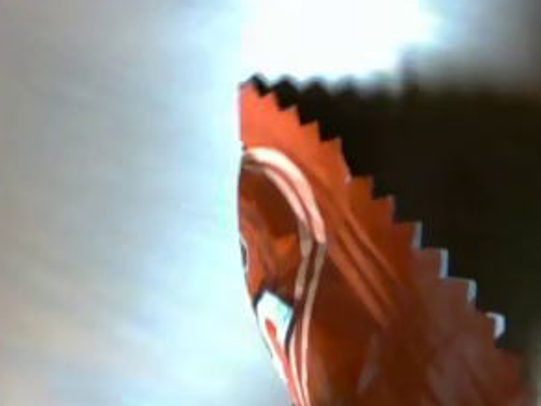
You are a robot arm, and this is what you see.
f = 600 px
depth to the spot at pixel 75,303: 136 mm
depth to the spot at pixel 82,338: 146 mm
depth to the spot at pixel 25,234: 126 mm
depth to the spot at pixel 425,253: 67 mm
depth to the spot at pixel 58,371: 162 mm
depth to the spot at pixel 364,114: 76 mm
